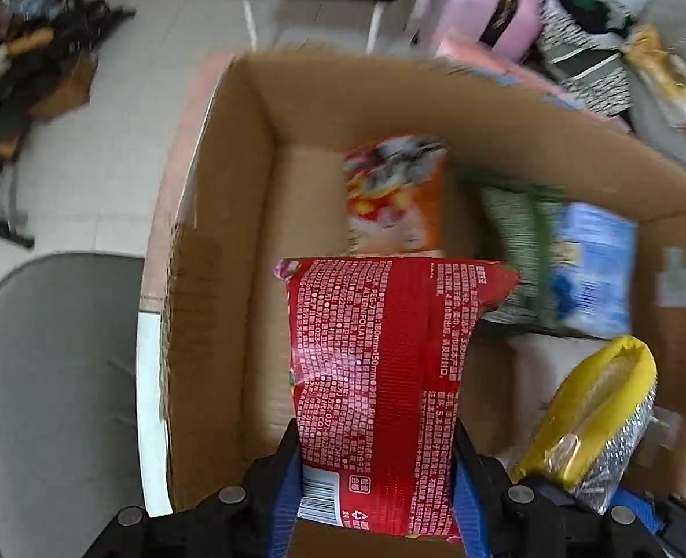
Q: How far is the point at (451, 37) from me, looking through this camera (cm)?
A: 66.2
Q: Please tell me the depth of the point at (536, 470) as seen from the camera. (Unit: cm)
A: 10.9
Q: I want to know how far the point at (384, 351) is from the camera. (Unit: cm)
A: 9.9
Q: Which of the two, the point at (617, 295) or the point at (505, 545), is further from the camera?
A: point at (617, 295)
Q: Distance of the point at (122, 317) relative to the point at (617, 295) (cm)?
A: 40.6
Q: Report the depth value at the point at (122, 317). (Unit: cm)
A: 27.5
